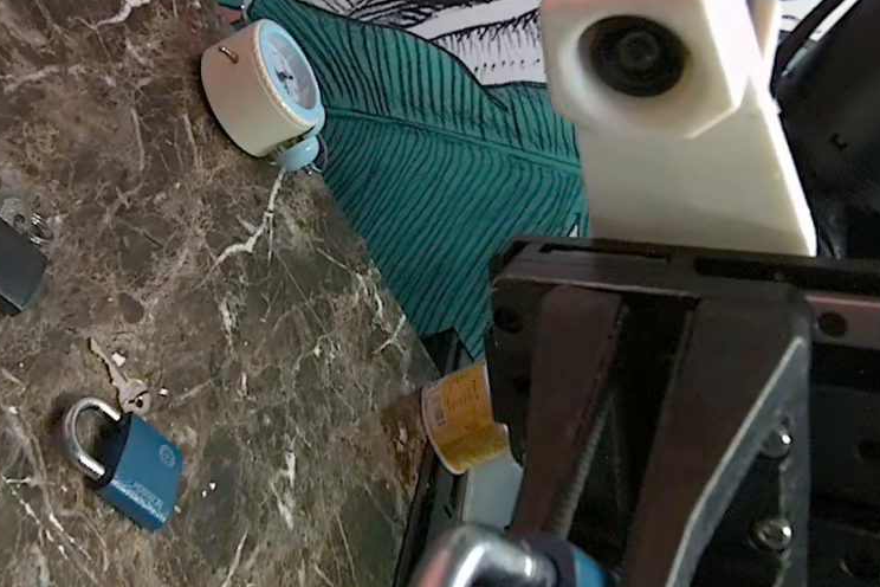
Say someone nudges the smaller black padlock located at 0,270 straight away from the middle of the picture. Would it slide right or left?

left

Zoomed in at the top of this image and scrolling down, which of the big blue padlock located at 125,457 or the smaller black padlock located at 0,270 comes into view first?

the smaller black padlock

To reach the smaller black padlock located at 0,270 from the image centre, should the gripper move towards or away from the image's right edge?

away from

